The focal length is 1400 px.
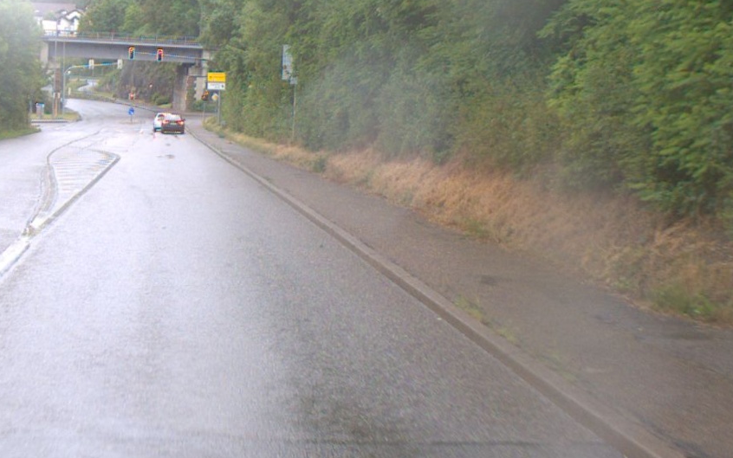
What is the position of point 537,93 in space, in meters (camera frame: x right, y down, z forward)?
(2.57, -1.97, 21.50)

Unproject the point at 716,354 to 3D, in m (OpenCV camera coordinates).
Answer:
(2.30, 0.78, 9.71)

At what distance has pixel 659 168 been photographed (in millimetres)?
14846

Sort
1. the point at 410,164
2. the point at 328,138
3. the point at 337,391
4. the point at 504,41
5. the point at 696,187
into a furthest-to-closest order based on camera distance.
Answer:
the point at 328,138
the point at 410,164
the point at 504,41
the point at 696,187
the point at 337,391

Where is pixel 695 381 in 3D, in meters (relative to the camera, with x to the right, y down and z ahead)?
(1.89, 0.83, 8.48)

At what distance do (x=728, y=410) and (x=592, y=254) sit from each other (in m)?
7.72

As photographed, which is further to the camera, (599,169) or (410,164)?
(410,164)

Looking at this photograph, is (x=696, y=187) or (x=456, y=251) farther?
(x=456, y=251)

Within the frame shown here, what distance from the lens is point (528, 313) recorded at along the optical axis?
35.9 feet

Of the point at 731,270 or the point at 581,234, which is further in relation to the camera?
the point at 581,234

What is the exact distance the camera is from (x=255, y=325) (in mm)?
10253

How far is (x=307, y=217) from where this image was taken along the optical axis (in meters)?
20.6

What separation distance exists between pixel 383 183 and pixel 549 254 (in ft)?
43.4

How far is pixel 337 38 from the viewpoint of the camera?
1536 inches

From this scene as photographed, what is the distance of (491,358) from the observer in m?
9.24

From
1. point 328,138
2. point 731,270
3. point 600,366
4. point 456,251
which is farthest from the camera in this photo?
point 328,138

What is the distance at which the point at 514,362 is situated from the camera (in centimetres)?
889

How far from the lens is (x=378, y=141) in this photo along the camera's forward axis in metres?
33.5

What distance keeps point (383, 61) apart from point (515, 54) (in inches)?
490

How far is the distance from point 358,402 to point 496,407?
0.74 m

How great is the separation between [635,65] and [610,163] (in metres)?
1.56

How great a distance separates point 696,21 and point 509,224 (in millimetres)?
5462

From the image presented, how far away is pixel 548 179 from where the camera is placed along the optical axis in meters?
18.5
